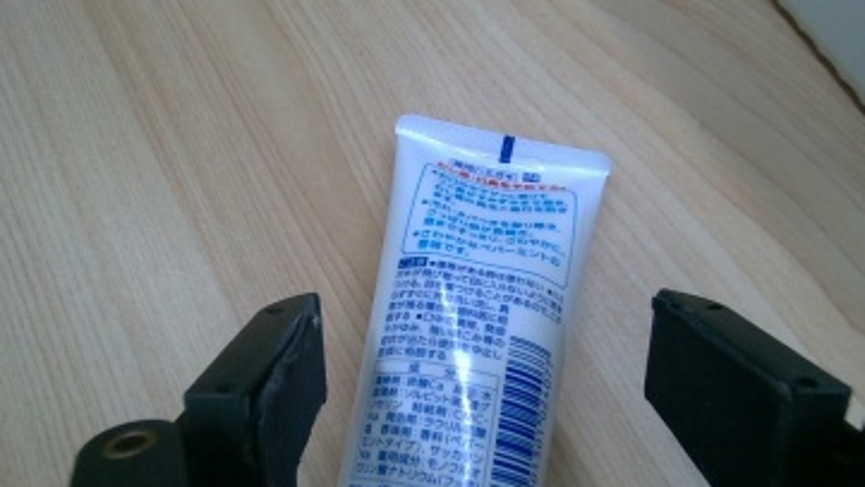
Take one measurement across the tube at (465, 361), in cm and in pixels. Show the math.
Physical size: about 4.2 cm
Endpoints: (368, 344), (557, 377)
Size in pixels = sqrt((557 - 368)^2 + (377 - 344)^2) = 192 px
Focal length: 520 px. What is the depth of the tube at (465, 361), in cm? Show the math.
Depth = focal length * physical size / size in pixels = 520 * 4.2 / 192 = 11.4 cm
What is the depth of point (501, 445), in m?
0.104
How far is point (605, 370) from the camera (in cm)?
13.7
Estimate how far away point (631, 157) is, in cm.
15.9
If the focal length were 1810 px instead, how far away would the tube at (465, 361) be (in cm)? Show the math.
Depth = focal length * physical size / size in pixels = 1810 * 4.2 / 192 = 39.6 cm
